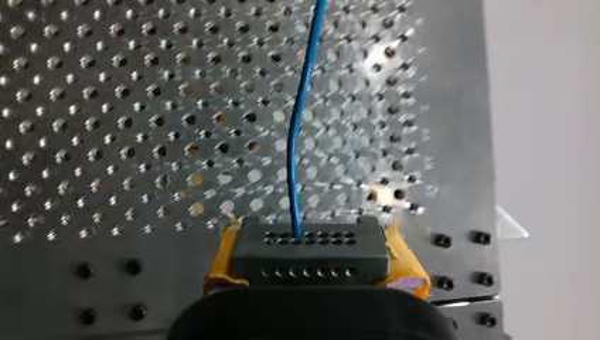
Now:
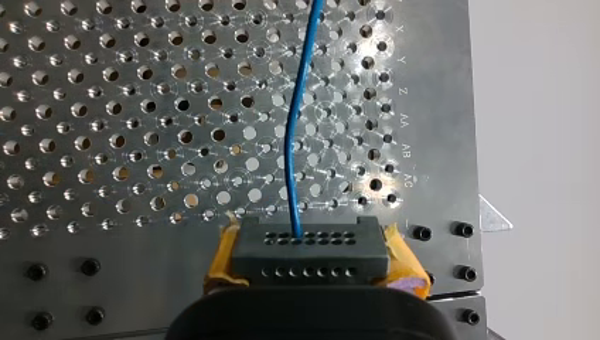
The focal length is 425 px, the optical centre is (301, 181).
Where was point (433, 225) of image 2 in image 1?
[454, 234]
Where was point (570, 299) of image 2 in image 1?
[584, 306]
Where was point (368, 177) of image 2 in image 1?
[392, 187]
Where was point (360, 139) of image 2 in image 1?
[384, 151]
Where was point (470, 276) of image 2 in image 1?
[488, 282]
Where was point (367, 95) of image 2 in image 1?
[390, 111]
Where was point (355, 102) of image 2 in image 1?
[380, 118]
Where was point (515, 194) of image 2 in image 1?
[531, 205]
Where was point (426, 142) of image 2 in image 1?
[446, 155]
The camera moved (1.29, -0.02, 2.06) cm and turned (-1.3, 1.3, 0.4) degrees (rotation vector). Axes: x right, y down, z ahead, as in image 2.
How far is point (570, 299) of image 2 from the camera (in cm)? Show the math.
In image 1: (584, 306)
Lens distortion: small
Without the rotation = (584, 306) rotated by (1.3, -1.3, -0.4) degrees = (569, 292)
Parallax in y = 292 − 299 = -7 px, too small to triangulate
Estimated depth ≈ 33.3 cm
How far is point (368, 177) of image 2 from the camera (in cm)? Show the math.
In image 1: (392, 187)
Lens distortion: small
Without the rotation = (392, 187) rotated by (1.3, -1.3, -0.4) degrees = (382, 177)
Parallax in x = 382 − 368 = 14 px
Pixels from centre = 382 − 301 = 81 px
Depth = (focal length × move right − pixels from centre × move ahead) ÷ parallax = (425 × 1.29 − 81 × 2.06) ÷ 14 = (548.25 − 166.86) ÷ 14 = 381.39 ÷ 14 = 27.2 cm
